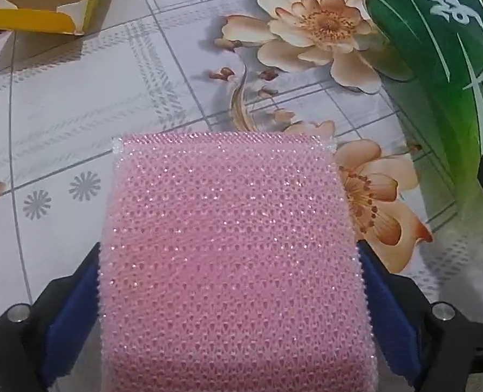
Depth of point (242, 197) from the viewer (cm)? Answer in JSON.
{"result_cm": 10.5}
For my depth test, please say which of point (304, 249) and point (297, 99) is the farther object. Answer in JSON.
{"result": "point (297, 99)"}
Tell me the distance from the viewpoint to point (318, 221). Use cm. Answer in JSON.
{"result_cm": 10.1}
